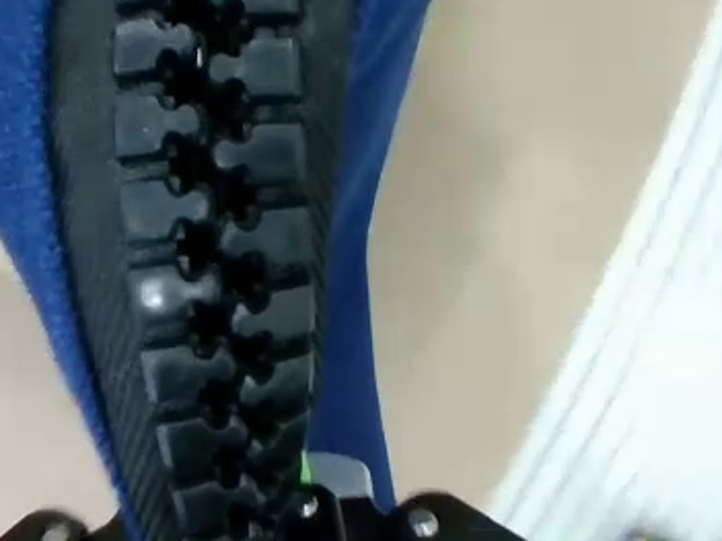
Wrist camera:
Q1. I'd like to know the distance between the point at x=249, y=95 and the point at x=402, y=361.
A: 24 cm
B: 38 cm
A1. B

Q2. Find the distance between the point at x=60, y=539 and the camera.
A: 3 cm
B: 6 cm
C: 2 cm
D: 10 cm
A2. D

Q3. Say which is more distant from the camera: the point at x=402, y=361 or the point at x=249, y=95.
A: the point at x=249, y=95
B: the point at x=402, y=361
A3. B

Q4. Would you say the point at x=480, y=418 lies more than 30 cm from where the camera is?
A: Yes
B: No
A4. A

